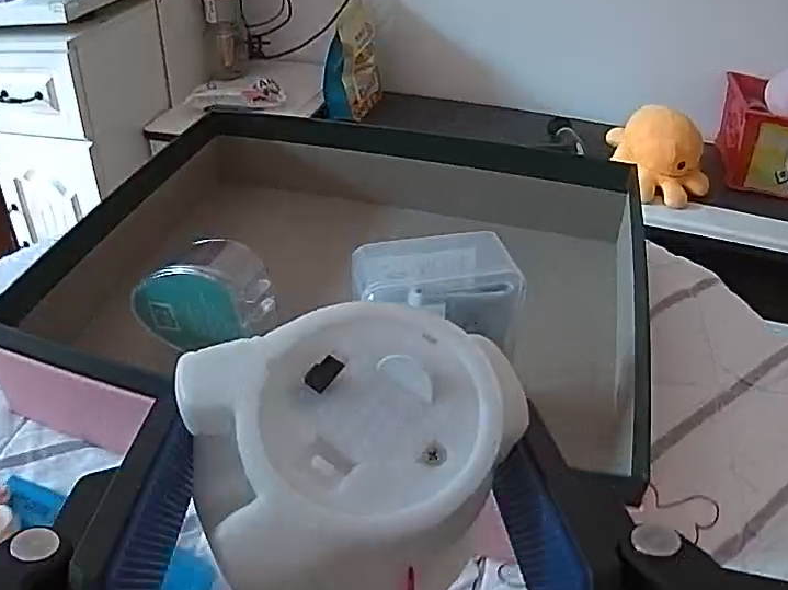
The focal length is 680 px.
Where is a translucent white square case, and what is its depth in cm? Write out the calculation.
Pixel: (441, 280)
Endpoints: (364, 244), (523, 299)
Span in pixels = √((523 - 364)² + (299 - 244)²) = 168 px
Physical span ≈ 6.2 cm
Distance from the camera = focal length × physical span / span in pixels = 680 × 6.2 / 168 = 25.1 cm
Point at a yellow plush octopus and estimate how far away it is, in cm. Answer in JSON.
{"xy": [665, 154], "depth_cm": 103.3}
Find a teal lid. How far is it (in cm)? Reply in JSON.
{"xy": [205, 302], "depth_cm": 29.9}
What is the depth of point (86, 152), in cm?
115.7
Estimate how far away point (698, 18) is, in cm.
115.4
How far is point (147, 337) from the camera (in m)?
0.335
